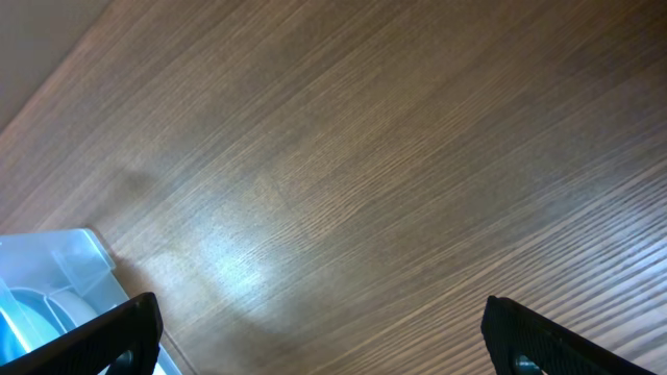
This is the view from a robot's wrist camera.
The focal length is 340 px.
- the spot at (373, 205) camera depth: 14.1 inches.
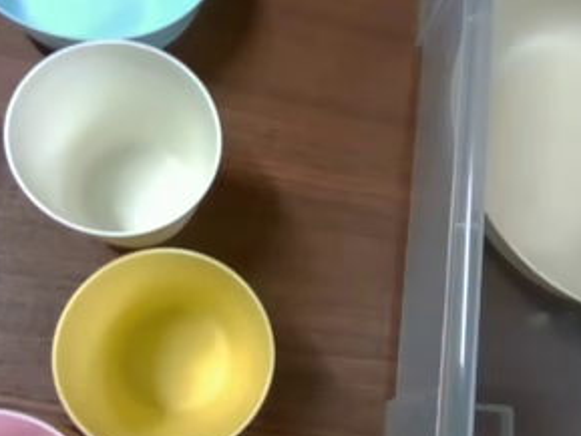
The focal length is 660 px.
- the spot at (27, 420) camera depth: 9.3 inches.
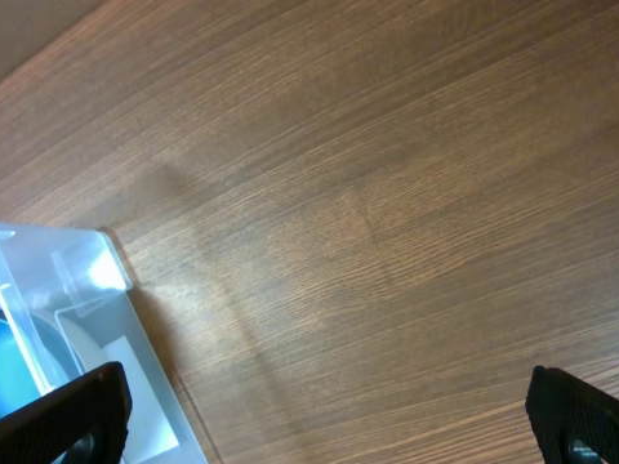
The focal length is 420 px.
- the spot at (543, 195) camera depth: 12.5 inches.
